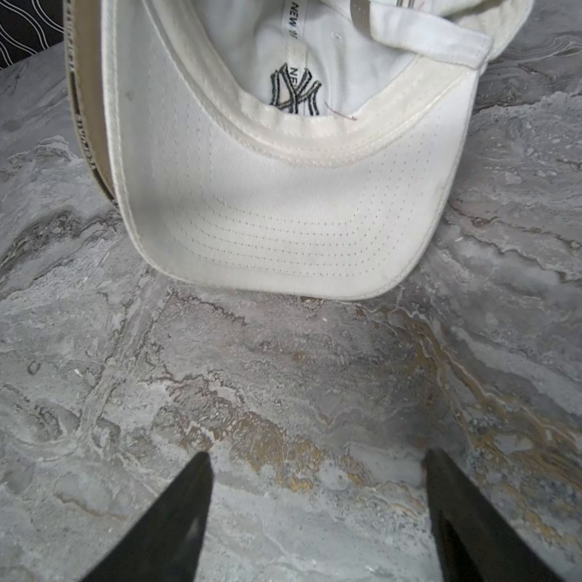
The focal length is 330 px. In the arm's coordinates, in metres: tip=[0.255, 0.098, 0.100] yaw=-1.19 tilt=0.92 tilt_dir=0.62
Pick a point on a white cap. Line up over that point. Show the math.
White cap: pixel (285, 114)
Spot straight below the gripper: (374, 457)
Gap right in the image ≈ -0.031 m
Gap up in the image ≈ 0.170 m
Image right, in the arm's axes = (cos(yaw), sin(yaw)) = (cos(-1.19), sin(-1.19)) = (0.372, -0.928)
Image up, in the arm's axes = (-sin(yaw), cos(yaw)) = (0.928, 0.372)
Move = gap right × image right + gap up × image up = -0.031 × (0.372, -0.928) + 0.170 × (0.928, 0.372) = (0.146, 0.092) m
Goal = tip + move = (0.255, 0.098) + (0.146, 0.092) = (0.401, 0.190) m
Length of the move = √(0.146² + 0.092²) = 0.173 m
Lined up before moving (within 0.02 m)? 0.173 ≥ 0.02, so no
